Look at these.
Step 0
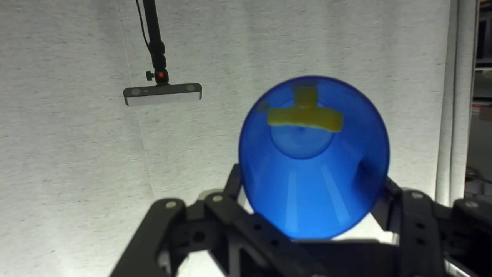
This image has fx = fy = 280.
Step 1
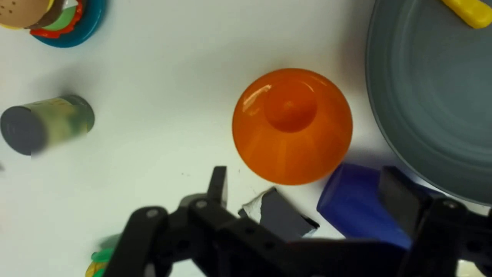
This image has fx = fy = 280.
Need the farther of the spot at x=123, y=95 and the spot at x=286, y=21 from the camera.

the spot at x=123, y=95

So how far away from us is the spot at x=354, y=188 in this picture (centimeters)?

approximately 22.7 cm

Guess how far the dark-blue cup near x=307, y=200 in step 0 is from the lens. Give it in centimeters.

approximately 15.5 cm

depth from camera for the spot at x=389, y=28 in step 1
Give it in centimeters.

approximately 21.9 cm

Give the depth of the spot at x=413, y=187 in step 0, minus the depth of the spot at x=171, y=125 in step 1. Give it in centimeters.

111.2 cm

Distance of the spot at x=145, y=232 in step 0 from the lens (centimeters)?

approximately 9.7 cm

